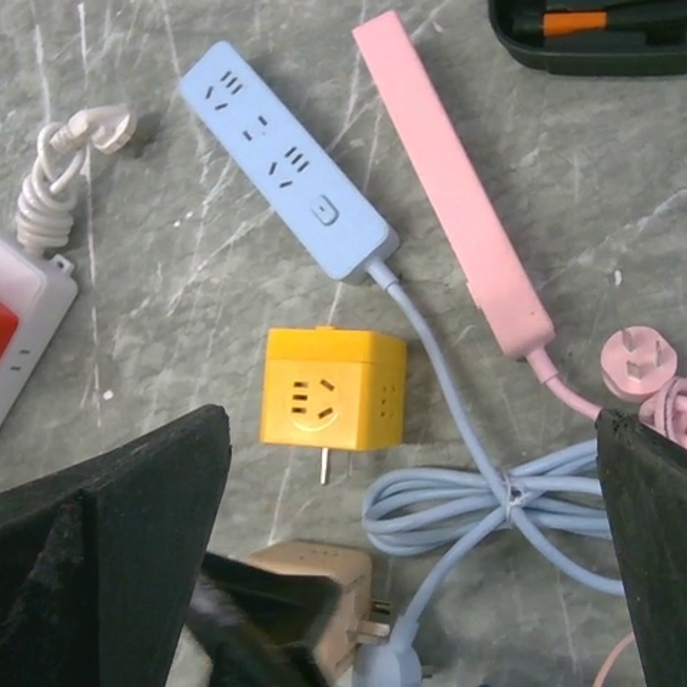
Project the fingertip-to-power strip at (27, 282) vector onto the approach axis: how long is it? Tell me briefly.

Around 201 mm to go.

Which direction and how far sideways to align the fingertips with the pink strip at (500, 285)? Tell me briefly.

About 38 mm right.

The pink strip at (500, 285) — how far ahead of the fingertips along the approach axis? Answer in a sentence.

The pink strip at (500, 285) is 135 mm ahead.

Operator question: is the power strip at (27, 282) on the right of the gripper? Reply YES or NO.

NO

